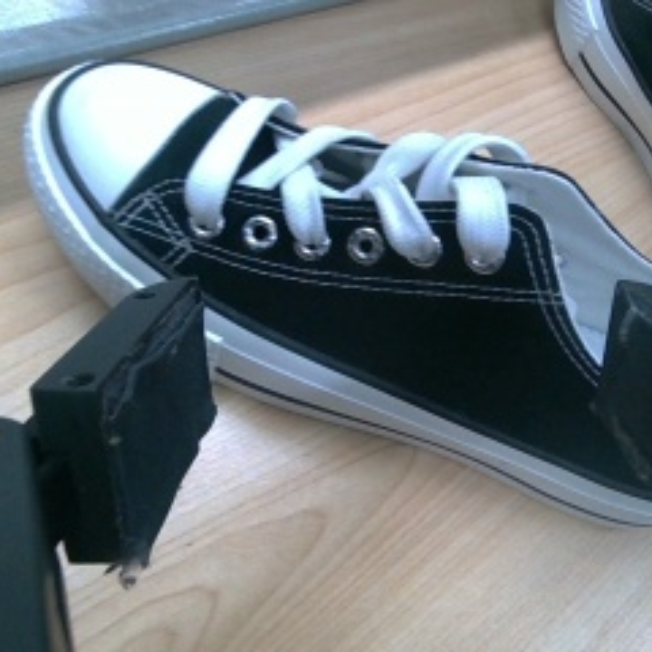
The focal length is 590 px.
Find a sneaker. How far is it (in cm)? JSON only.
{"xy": [406, 264], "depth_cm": 15.6}
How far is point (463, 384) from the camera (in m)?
0.167
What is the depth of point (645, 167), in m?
0.302
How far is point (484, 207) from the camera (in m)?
0.144
